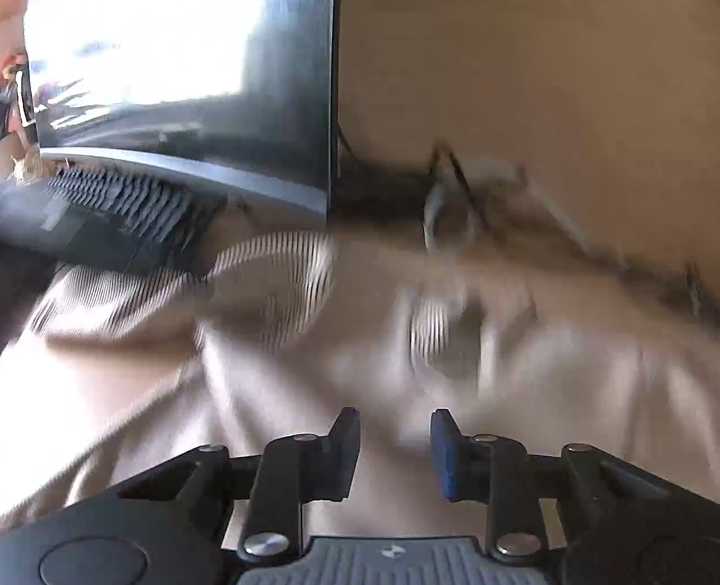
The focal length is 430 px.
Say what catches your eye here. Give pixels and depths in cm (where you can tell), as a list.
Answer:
- monitor [187, 45]
- desk [560, 45]: 28.2 cm

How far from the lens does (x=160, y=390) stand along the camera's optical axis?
0.877ft

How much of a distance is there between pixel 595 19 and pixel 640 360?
0.894 feet

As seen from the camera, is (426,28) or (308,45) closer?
(308,45)

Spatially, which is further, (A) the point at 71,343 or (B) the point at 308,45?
(A) the point at 71,343

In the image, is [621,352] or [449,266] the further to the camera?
[449,266]

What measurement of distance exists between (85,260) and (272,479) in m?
0.414

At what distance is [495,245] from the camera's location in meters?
0.382

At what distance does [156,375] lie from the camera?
0.916 ft

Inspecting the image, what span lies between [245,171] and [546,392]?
262mm

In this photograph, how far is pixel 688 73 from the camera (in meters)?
0.226

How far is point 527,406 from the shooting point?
0.784ft

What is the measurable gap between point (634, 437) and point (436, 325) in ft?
0.485

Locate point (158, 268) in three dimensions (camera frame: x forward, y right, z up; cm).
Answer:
(37.1, -19.0, 2.4)

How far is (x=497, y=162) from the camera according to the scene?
0.365 meters

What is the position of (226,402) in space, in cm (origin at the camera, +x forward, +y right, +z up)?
(24.1, -8.0, -6.5)

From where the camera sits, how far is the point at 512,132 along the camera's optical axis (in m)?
0.350

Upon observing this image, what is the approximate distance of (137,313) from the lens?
33.0cm
